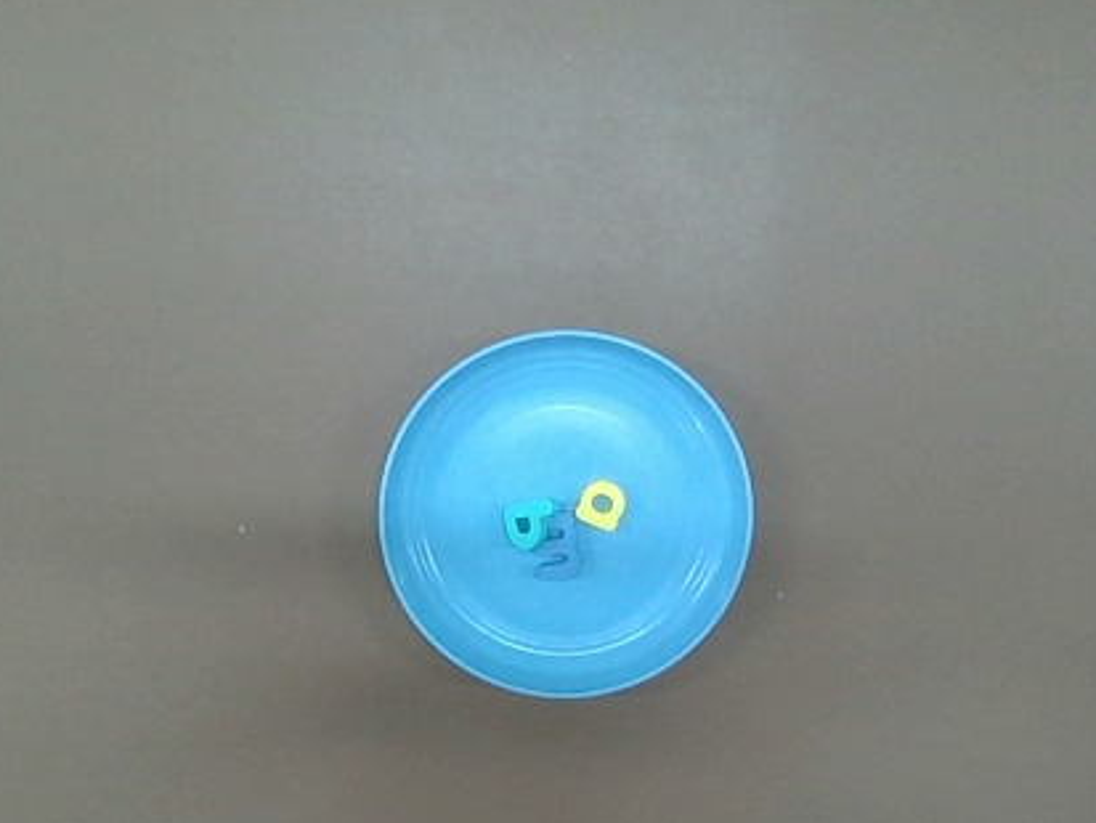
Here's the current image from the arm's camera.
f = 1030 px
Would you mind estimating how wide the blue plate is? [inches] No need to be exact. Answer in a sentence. The true width of the blue plate is 8 inches.
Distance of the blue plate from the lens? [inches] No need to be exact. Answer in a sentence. By my estimate, the blue plate is 22 inches from the camera.
